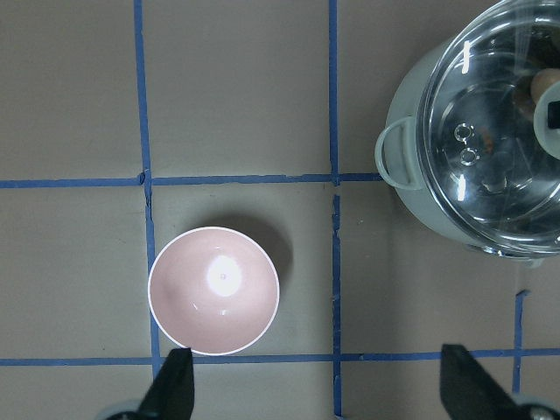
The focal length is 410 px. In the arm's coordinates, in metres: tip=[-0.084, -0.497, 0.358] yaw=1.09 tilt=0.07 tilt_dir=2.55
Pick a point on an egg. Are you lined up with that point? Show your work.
Egg: pixel (547, 76)
Spot straight below the gripper: (292, 243)
Offset right in the image: about 0.279 m
Offset up in the image: about 0.184 m
Image right, in the arm's axes = (cos(yaw), sin(yaw)) = (cos(1.09), sin(1.09)) = (0.462, 0.887)
Image up, in the arm's axes = (-sin(yaw), cos(yaw)) = (-0.887, 0.462)
Move = offset right * image right + offset up * image up = 0.279 * (0.462, 0.887) + 0.184 * (-0.887, 0.462) = (-0.034, 0.332) m
Target = tip + move = (-0.084, -0.497) + (-0.034, 0.332) = (-0.118, -0.165) m
Length of the move = sqrt((-0.034)^2 + 0.332^2) = 0.334 m
Lined up (within 0.02 m)? 0.334 >= 0.02, so no
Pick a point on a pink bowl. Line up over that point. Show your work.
Pink bowl: pixel (213, 284)
Spot straight below the gripper: (292, 243)
Offset right in the image: about -0.104 m
Offset up in the image: about -0.051 m
Image right, in the arm's axes = (cos(yaw), sin(yaw)) = (cos(1.09), sin(1.09)) = (0.462, 0.887)
Image up, in the arm's axes = (-sin(yaw), cos(yaw)) = (-0.887, 0.462)
Move = offset right * image right + offset up * image up = -0.104 * (0.462, 0.887) + (-0.051) * (-0.887, 0.462) = (-0.003, -0.116) m
Target = tip + move = (-0.084, -0.497) + (-0.003, -0.116) = (-0.087, -0.613) m
Length of the move = sqrt((-0.003)^2 + (-0.116)^2) = 0.116 m
Already lined up (within 0.02 m)? 0.116 >= 0.02, so no
